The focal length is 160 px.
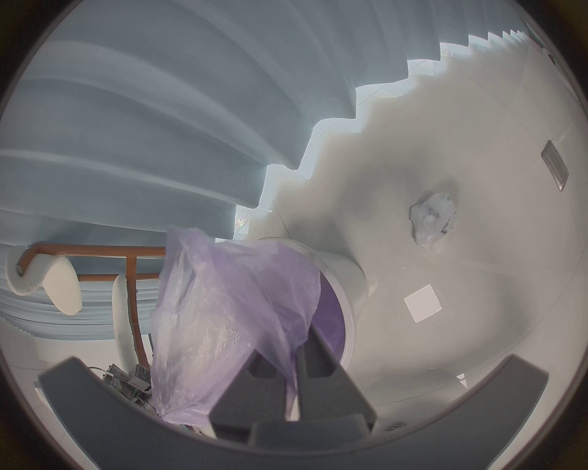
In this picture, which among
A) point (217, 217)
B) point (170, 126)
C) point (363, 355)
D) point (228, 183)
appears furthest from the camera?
point (217, 217)

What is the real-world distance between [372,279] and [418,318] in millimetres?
140

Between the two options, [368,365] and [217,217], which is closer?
[368,365]

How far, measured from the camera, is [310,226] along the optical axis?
445 millimetres

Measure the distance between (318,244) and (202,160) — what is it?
0.375 meters

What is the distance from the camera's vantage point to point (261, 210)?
0.564 m

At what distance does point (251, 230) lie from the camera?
1.934 ft

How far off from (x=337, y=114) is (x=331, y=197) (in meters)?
0.242

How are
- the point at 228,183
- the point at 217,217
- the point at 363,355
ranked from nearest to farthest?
the point at 363,355, the point at 228,183, the point at 217,217

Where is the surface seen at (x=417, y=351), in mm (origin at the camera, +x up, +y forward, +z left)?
(-265, 250, -289)

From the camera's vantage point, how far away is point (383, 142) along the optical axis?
33.5cm

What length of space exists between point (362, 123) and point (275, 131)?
0.831ft

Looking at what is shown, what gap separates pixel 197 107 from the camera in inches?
8.75

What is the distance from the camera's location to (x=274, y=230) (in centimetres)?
52.0

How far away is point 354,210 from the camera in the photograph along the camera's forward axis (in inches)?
14.75

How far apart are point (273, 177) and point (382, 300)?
0.507 metres

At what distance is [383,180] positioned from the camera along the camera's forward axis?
0.336 m

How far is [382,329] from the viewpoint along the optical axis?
0.308m

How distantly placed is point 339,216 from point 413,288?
0.810 feet

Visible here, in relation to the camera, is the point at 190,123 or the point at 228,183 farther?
the point at 228,183

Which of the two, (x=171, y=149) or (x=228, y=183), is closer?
(x=171, y=149)

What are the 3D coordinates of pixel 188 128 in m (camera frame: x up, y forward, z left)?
(0.256, 0.288, 0.248)

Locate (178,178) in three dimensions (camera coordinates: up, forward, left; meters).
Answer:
(0.136, 0.308, 0.267)
